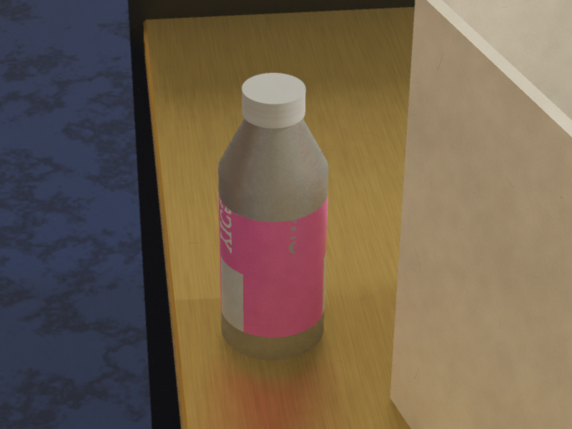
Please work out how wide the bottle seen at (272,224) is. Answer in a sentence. I'd put it at 53 mm.
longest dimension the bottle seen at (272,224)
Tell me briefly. Best guess, 149 mm.
